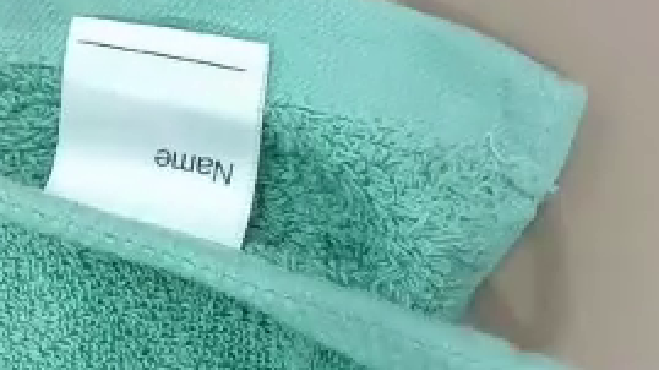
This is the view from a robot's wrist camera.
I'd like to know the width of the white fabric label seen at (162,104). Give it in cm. I'd put it at 3.1 centimetres.
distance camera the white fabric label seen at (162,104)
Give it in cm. Its depth is about 13.0 centimetres.
